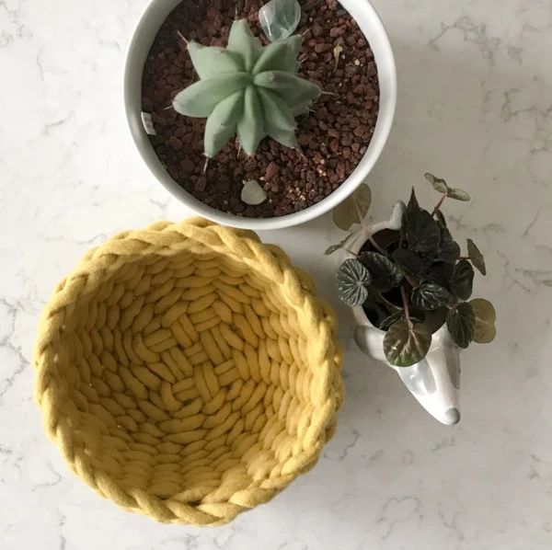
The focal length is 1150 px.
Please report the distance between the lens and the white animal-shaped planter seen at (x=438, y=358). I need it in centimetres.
About 66.0 centimetres
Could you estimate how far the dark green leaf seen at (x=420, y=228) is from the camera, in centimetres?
About 64.0 centimetres
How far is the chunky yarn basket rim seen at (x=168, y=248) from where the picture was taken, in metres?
About 0.674 metres
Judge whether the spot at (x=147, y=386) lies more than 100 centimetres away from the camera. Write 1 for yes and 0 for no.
0
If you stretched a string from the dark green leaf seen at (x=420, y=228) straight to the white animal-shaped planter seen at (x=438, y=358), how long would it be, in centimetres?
About 7.7 centimetres
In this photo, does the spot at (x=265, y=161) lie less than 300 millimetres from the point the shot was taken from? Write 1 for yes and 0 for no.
0
